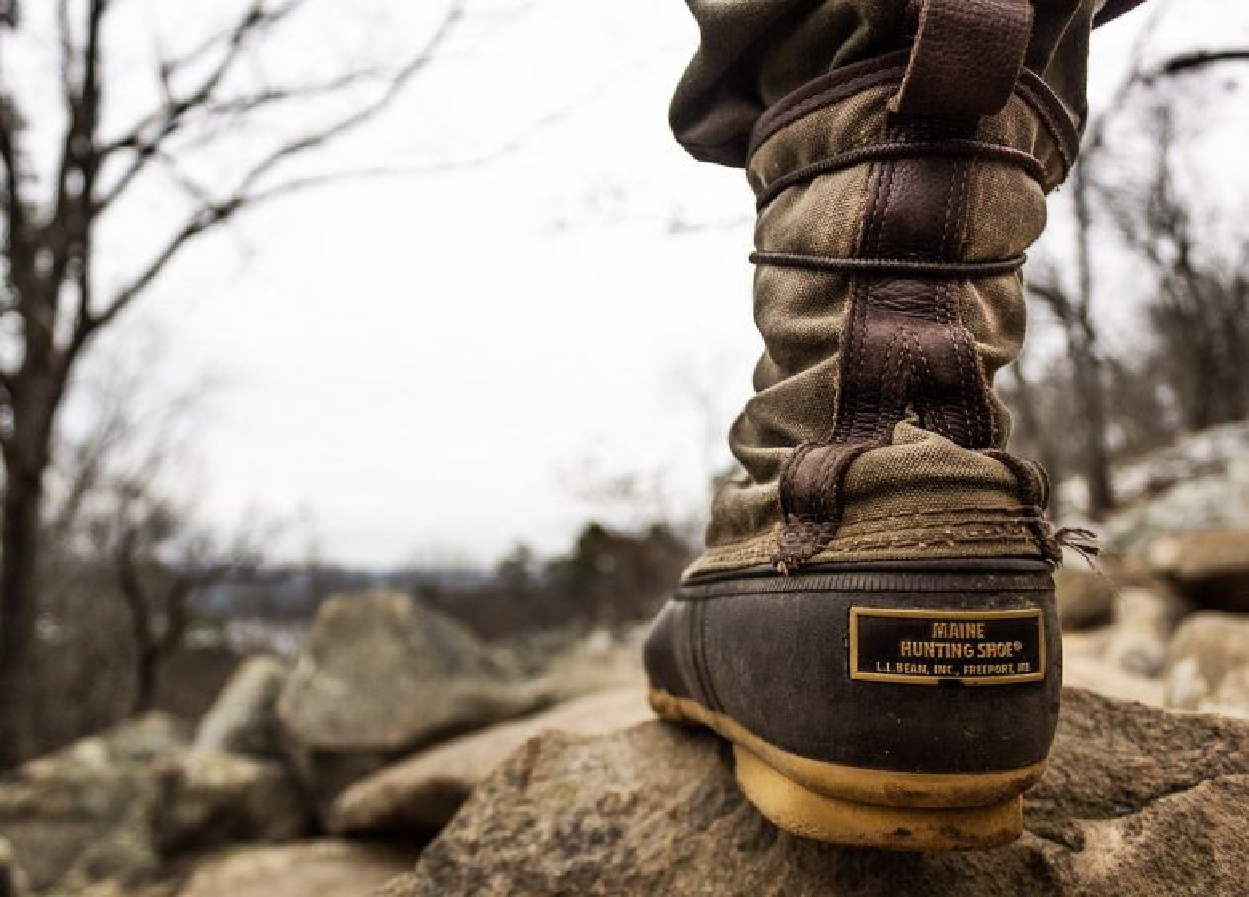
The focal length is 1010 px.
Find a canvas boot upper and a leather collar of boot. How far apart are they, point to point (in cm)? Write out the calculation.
Canvas boot upper: pixel (892, 316), depth ≈ 29.0 cm
Leather collar of boot: pixel (913, 143), depth ≈ 28.7 cm
Offset in the image plane ≈ 4.9 cm
Depth offset = 29.0 − 28.7 = 0.3 cm
Straight-line distance = √(offset in the image plane² + depth offset²) = √(4.9² + 0.3²) = 4.9 cm
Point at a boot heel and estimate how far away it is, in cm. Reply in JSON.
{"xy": [871, 819], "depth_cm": 27.0}
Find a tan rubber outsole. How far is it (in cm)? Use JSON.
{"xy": [865, 795], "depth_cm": 26.5}
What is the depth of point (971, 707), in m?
0.26
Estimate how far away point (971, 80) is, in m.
0.27
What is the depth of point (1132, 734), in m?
0.37
